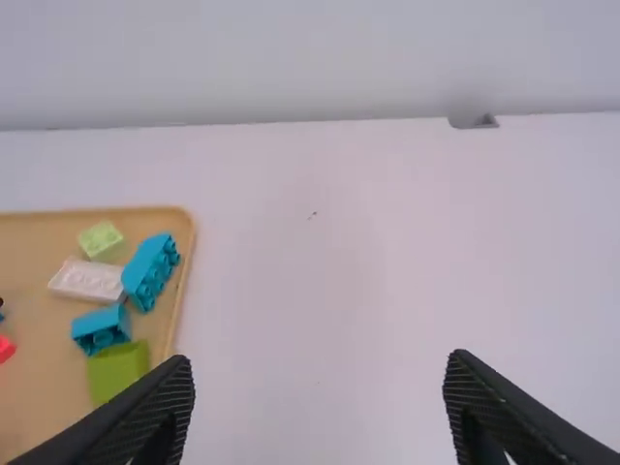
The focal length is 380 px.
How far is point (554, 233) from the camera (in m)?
0.377
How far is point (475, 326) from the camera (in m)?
0.307
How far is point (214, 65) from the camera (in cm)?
47.8
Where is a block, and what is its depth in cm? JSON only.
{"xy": [102, 328], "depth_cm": 26.7}
